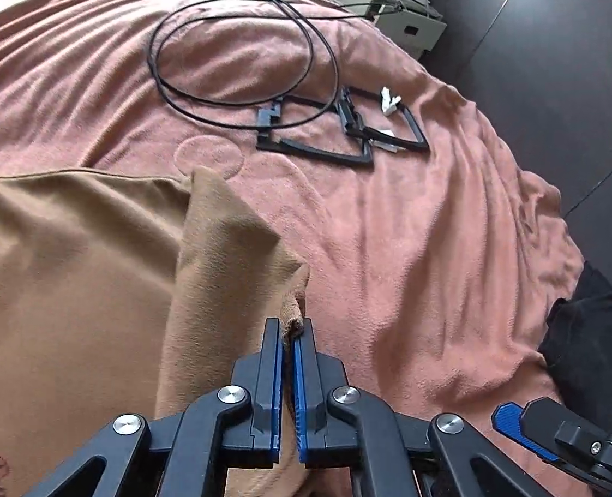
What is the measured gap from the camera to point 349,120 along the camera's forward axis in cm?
31.1

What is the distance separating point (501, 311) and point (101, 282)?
302mm

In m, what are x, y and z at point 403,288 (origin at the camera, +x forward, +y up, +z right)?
(0.226, -0.028, 0.068)

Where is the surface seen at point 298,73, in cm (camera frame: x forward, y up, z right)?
(32.2, 18.5, -0.6)

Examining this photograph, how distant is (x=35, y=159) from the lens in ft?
0.644

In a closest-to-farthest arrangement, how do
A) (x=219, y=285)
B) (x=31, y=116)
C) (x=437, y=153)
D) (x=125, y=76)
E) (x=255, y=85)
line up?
(x=219, y=285), (x=31, y=116), (x=125, y=76), (x=255, y=85), (x=437, y=153)

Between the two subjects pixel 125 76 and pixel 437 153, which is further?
pixel 437 153

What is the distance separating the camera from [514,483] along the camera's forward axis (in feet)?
0.155

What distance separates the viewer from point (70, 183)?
188 millimetres

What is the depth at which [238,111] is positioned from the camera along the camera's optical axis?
0.948ft

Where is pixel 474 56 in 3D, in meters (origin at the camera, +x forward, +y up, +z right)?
(1.061, 0.757, 0.692)

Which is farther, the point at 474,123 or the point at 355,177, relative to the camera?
the point at 474,123

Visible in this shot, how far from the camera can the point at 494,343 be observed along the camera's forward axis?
23.2 centimetres

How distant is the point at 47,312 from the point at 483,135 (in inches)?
20.78

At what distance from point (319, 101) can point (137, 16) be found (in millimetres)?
236

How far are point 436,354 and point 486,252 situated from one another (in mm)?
126

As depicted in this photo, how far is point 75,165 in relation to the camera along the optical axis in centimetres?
20.7

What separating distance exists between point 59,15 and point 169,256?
0.368m

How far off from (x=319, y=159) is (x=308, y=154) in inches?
0.45

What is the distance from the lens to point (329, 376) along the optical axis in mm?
94

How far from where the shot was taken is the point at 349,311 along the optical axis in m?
0.203

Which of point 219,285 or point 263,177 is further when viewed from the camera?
point 263,177

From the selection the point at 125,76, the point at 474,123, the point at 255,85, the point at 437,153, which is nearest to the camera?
the point at 125,76
